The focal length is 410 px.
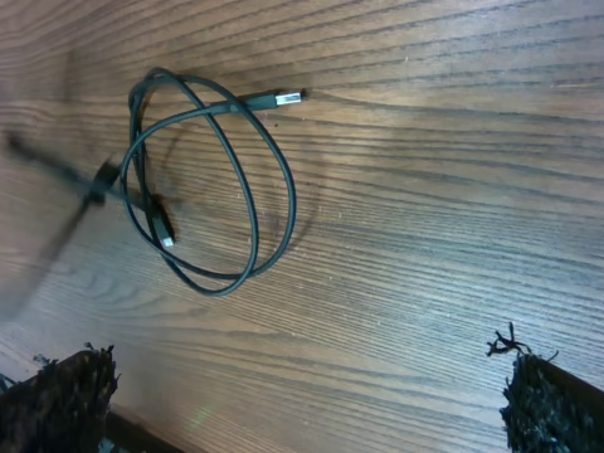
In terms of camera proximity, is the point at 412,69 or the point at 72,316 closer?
the point at 412,69

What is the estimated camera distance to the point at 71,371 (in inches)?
3.18

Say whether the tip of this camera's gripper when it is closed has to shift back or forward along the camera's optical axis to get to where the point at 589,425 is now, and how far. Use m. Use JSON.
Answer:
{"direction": "back", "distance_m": 0.027}

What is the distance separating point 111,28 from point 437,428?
1.078ft

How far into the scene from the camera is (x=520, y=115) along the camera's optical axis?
0.542 ft

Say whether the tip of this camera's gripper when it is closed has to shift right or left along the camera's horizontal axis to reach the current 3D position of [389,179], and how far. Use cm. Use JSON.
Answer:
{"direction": "right", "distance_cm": 4.2}

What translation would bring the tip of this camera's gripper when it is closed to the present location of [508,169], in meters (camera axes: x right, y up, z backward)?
(0.088, 0.059, -0.080)

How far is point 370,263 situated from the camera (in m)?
0.230

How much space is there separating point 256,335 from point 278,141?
0.151m

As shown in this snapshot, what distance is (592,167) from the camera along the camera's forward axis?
0.521 feet

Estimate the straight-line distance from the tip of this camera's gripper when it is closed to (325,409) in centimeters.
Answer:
22.6

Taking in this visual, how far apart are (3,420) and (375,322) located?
20.4 centimetres

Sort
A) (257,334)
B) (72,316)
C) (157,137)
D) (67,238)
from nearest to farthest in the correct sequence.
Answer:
(157,137), (257,334), (67,238), (72,316)

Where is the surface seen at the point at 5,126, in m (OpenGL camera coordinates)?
(-0.271, 0.092, -0.379)

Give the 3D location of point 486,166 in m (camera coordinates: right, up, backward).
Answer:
(0.083, 0.027, -0.180)

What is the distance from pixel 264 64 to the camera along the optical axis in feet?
0.716

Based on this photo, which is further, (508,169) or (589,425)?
(508,169)

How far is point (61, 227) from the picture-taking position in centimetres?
39.6

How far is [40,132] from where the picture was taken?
1.159ft

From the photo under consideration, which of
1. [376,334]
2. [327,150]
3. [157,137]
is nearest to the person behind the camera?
[327,150]

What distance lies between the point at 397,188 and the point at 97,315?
0.356 meters

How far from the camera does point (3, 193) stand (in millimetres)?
431

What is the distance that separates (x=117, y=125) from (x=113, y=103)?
1.5 centimetres

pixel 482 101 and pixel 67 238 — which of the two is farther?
pixel 67 238

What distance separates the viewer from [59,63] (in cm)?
30.6

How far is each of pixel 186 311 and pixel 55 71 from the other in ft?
0.690

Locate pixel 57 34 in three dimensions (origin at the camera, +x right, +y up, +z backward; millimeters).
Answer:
(-175, 138, -296)
